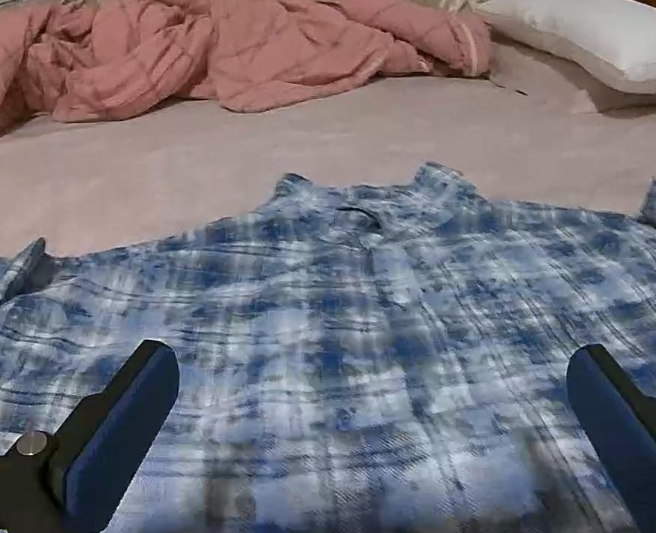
### Of the surface at (407, 236) and the surface at (428, 156), is the latter farther from the camera?
yes

### is there a blue plaid shirt here
yes

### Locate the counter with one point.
I can't spot any counter.

